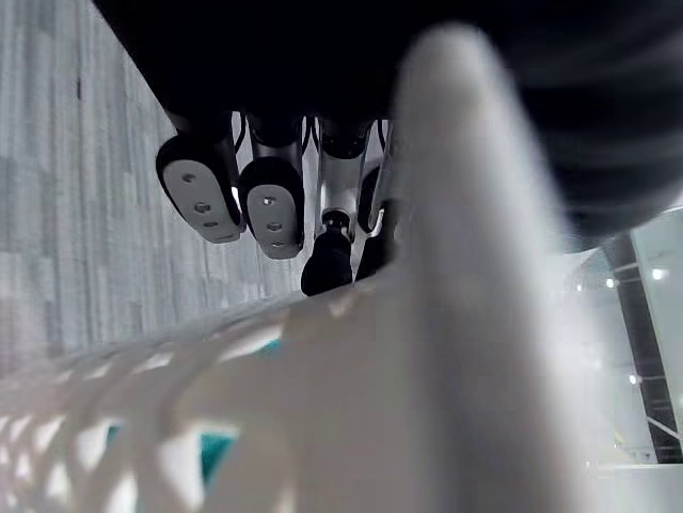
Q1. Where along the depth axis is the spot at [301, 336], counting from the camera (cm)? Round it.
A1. 9

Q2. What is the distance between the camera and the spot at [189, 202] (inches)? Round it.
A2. 4

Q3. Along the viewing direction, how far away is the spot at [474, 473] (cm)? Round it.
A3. 6

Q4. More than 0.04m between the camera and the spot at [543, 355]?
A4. yes

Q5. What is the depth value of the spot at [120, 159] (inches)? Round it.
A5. 32

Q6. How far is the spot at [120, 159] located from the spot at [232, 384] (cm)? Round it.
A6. 95

